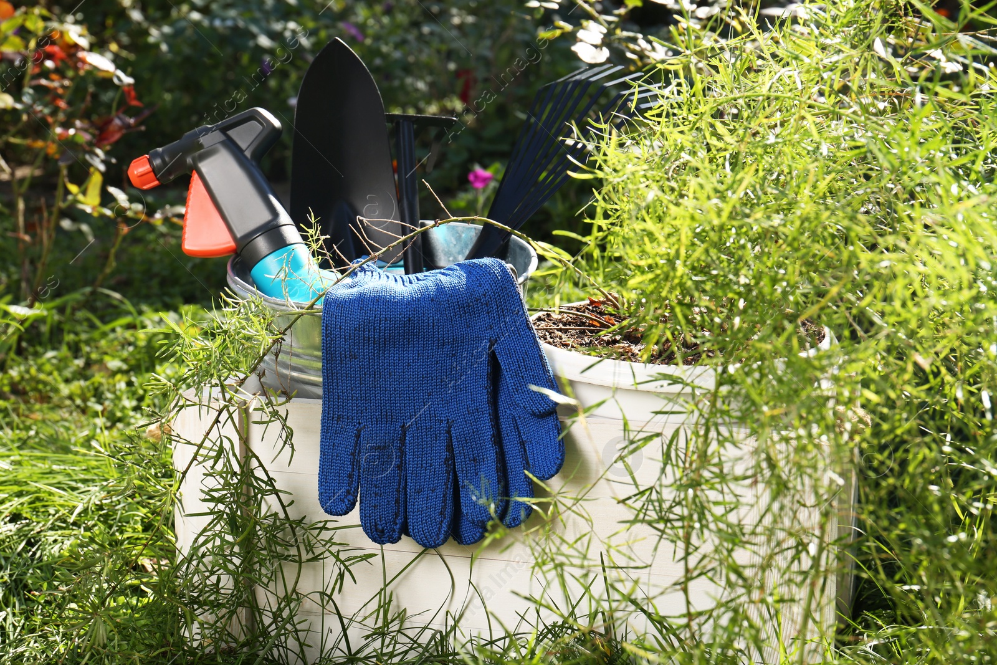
> At what distance from the camera does the metal bucket located at x=307, y=329 appear, in millimeters? Format: JSON
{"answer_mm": 888}
> Guess how far the black garden trowel located at x=344, y=159 is from the lens. Give it in millimeters. Format: JSON
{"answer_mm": 1043}
> Depth estimate for the spot at x=839, y=5, please. Give it in millimeters. Format: JSON
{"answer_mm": 819}
> please estimate depth for the blue knitted gardening glove located at x=431, y=403
Give it in millimeters. Format: JSON
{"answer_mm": 851}
> What is the depth value of the spot at x=296, y=557, in millimeters? Format: JSON
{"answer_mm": 905}
> Can you tell how far the spot at x=236, y=437 is from the camera, in millimeters? Format: JSON
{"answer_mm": 920}
> Depth reading at the spot at x=789, y=25, in millimeters? Format: JSON
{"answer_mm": 827}
